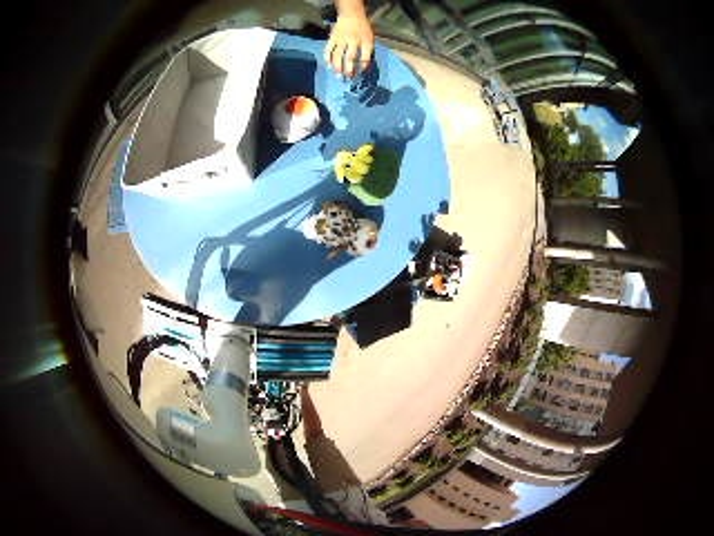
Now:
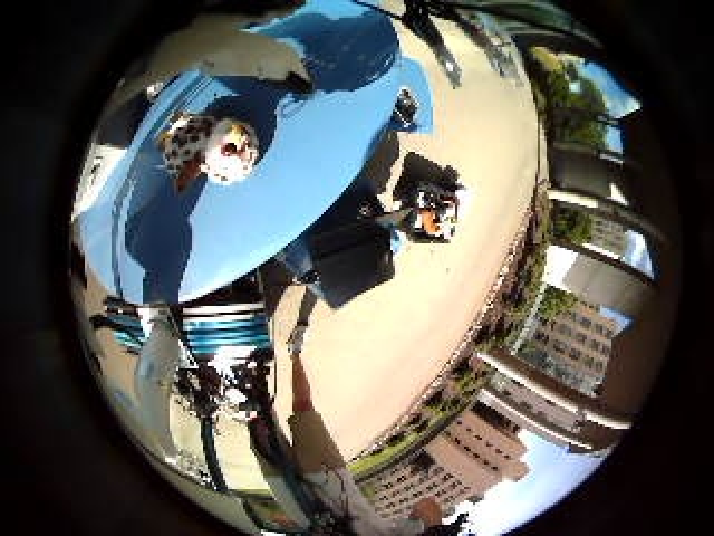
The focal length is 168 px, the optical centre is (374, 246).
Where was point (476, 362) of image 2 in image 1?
[469, 420]
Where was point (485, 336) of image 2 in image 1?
[480, 392]
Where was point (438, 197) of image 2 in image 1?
[446, 261]
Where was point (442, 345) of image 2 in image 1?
[439, 398]
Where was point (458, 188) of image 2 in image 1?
[462, 253]
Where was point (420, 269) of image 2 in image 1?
[427, 322]
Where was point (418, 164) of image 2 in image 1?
[434, 233]
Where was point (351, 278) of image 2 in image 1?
[380, 323]
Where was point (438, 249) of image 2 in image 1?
[443, 305]
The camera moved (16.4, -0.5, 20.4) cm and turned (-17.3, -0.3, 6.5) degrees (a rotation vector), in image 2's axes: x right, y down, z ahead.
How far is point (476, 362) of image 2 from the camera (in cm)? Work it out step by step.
Same point in image 1: (469, 420)
Lens distortion: too large to triangulate
Depth by eye ~ 400.3 cm
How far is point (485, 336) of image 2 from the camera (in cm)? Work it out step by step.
Same point in image 1: (480, 392)
Lens distortion: too large to triangulate
Depth by eye ~ 380.8 cm
